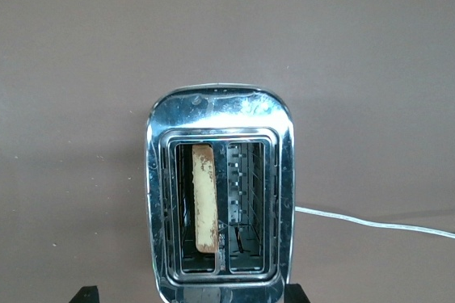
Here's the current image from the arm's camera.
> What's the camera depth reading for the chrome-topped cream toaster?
The camera is 13.3 in from the chrome-topped cream toaster.
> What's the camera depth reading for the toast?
The camera is 12.0 in from the toast.
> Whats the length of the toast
It's about 4.3 in long.
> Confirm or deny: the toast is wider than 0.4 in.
Yes
